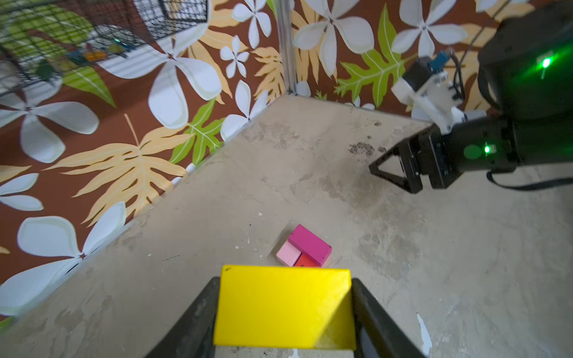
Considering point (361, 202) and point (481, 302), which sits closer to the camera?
point (481, 302)

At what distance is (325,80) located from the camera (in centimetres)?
68.7

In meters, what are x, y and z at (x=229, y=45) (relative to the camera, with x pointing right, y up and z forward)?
(-0.143, 0.316, 0.517)

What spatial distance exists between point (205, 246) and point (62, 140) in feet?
0.93

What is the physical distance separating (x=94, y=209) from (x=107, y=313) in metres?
0.19

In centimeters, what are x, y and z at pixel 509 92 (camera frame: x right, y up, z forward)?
(17.9, 6.3, 16.0)

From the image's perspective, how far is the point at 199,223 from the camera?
1.309 feet

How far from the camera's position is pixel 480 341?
23.7 centimetres

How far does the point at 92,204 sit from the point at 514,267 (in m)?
0.71

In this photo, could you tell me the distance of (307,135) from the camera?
0.54 meters

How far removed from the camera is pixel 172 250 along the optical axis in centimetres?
36.9

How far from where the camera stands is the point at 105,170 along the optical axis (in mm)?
389

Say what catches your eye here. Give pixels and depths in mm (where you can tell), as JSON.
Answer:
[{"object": "lamp", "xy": [545, 63]}, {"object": "yellow block", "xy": [283, 310], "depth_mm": 85}, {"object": "tower", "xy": [306, 248], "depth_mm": 291}, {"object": "wire basket", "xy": [62, 40]}]

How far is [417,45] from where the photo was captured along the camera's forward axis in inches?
18.91

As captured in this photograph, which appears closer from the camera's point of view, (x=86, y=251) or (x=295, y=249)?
(x=295, y=249)

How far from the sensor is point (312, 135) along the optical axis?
0.53 m

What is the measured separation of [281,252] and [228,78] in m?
0.46

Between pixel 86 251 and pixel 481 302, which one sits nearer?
pixel 481 302
